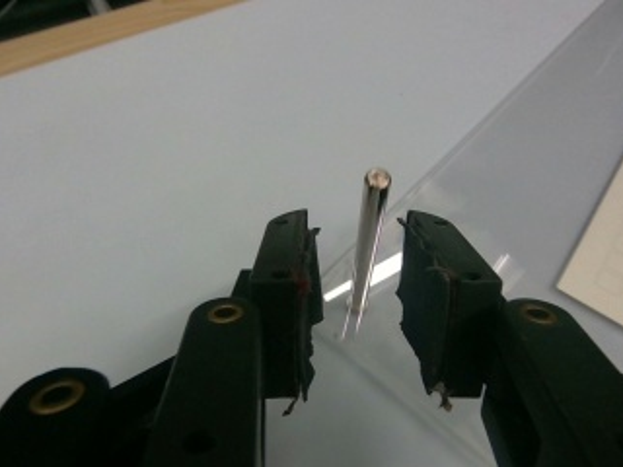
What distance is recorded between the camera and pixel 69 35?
27.9 cm

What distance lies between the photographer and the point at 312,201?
0.598ft

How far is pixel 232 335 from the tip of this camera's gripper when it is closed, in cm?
5.3

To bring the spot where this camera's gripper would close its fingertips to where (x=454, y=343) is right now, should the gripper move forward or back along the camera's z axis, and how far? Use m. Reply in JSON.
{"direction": "back", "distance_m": 0.035}

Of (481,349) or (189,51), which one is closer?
(481,349)

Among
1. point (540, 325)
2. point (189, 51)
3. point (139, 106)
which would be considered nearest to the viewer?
point (540, 325)

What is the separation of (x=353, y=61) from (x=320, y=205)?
4.14 inches

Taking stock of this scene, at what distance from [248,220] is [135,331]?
60 millimetres

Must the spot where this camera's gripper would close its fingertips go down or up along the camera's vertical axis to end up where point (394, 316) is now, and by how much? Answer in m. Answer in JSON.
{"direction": "down", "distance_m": 0.028}

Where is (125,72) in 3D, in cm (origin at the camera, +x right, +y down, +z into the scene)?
(-10.4, -9.0, 23.7)

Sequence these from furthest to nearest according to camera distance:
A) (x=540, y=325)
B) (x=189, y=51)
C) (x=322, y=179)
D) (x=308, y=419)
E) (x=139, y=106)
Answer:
(x=189, y=51), (x=139, y=106), (x=322, y=179), (x=308, y=419), (x=540, y=325)

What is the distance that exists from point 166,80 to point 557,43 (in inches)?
8.95

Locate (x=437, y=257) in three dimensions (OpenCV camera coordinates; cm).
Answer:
(2.4, 0.5, 8.2)

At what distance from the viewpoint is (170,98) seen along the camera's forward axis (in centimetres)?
22.3

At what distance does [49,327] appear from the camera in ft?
0.50

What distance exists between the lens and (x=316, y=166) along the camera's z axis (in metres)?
0.19

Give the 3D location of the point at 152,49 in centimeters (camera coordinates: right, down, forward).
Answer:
(-9.4, -10.9, 25.0)

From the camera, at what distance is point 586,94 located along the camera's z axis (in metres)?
0.22

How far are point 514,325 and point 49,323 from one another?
6.08 inches

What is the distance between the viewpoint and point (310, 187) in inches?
7.36

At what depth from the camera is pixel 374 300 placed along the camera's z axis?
156 millimetres

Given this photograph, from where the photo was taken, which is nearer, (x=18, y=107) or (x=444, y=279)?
(x=444, y=279)

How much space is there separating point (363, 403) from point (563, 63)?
0.22m

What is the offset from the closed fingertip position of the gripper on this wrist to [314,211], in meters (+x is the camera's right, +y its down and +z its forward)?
(-0.010, -0.012, 0.068)

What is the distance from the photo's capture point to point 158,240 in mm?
173

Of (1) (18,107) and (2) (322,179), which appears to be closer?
(2) (322,179)

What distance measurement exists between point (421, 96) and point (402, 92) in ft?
0.03
